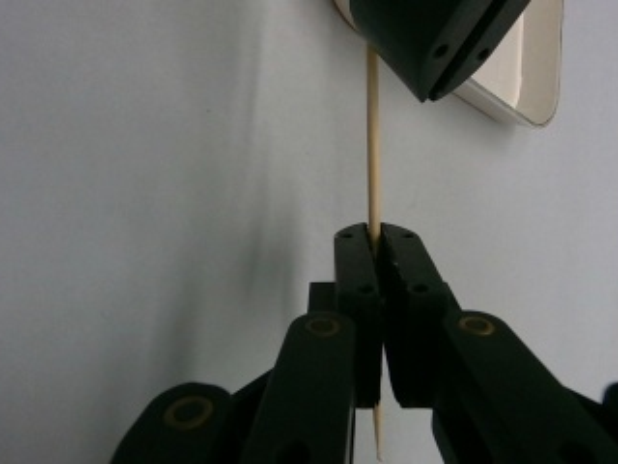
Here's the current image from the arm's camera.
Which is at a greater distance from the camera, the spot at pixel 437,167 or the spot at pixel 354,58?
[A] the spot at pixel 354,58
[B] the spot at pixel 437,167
B
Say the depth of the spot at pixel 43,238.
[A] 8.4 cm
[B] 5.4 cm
A
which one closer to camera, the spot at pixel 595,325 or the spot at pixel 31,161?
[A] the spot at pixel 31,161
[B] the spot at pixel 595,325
A
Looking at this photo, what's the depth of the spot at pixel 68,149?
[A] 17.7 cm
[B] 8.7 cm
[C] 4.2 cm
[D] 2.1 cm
B
